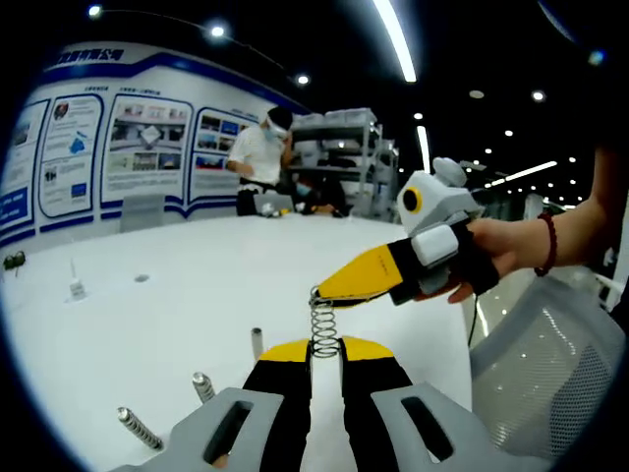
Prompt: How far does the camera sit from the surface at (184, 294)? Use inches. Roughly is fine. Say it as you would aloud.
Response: Thirteen inches.

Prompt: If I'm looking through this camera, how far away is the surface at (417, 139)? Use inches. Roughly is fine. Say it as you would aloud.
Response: One hundred seventy inches.

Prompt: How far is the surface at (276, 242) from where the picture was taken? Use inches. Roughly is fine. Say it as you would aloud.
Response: Twenty-nine inches.

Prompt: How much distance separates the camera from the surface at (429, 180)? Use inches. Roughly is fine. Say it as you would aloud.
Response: Seven inches.

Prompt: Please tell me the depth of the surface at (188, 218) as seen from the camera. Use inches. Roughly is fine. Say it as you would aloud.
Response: Seventy-eight inches.

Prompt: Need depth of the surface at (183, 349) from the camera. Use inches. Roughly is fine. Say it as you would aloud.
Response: Eight inches.

